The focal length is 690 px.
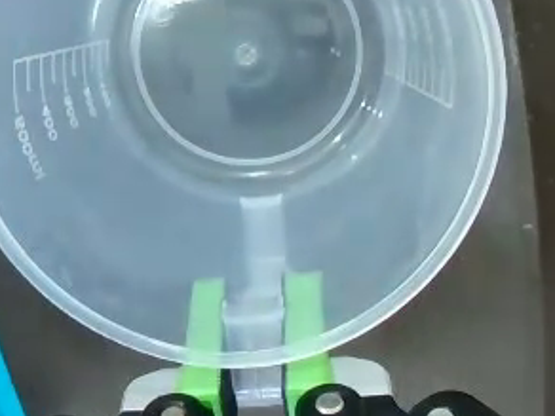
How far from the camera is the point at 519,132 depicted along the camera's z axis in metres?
0.229

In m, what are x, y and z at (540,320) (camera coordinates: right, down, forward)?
(0.101, 0.044, 0.252)

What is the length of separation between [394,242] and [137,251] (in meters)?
0.055

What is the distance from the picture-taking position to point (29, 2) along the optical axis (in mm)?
119

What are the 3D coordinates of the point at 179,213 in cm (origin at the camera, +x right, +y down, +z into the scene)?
(-2.5, 0.2, 17.8)

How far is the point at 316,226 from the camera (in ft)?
0.574

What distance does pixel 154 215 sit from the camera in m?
0.167

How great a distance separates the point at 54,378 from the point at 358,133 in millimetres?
156

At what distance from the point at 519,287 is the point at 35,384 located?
194mm

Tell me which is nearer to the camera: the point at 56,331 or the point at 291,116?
the point at 291,116

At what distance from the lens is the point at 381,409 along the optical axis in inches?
4.37

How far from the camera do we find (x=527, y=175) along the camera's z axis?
23.4 cm

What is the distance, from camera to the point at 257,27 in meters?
0.212

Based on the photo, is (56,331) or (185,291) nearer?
(185,291)

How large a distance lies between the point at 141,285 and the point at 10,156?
1.46 inches

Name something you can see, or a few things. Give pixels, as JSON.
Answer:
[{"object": "beaker", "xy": [240, 71]}]

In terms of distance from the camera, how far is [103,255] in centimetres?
13.7

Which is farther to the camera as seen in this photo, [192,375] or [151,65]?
[151,65]
